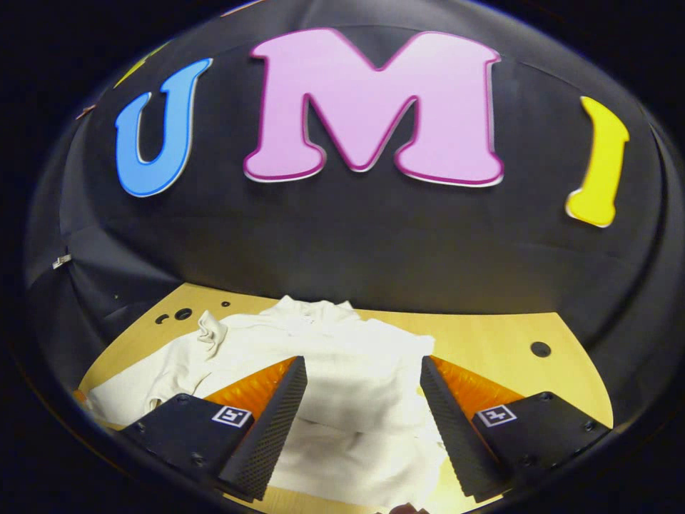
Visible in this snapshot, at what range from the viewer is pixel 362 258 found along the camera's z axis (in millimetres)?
387

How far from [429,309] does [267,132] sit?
474 millimetres

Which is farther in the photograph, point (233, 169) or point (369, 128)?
point (233, 169)

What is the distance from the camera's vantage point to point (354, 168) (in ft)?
0.91

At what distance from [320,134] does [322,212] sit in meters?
0.13

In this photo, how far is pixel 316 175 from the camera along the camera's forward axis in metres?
0.29

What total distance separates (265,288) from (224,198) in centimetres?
25.2

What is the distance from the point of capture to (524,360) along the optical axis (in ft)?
0.96

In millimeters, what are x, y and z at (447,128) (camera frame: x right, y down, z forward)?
(129, -186, 224)

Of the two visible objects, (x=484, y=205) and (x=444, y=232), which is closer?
(x=484, y=205)

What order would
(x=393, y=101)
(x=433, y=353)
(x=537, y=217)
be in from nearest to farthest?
(x=393, y=101), (x=537, y=217), (x=433, y=353)

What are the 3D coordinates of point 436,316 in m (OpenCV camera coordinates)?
(0.203, 0.147, 0.453)

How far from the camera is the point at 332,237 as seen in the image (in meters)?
0.37

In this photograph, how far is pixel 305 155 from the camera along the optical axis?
0.27 meters

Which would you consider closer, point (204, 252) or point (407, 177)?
point (407, 177)

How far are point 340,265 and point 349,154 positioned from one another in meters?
0.22

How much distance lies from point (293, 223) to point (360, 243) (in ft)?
0.38

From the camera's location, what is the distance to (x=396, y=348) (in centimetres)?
37.0

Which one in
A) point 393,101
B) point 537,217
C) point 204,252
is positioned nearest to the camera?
point 393,101

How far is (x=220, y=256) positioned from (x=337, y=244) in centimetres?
27.2

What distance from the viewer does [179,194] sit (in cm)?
35.8

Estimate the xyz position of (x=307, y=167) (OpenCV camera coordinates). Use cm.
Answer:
(-4.8, -13.6, 28.4)

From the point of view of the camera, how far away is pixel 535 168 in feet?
0.73
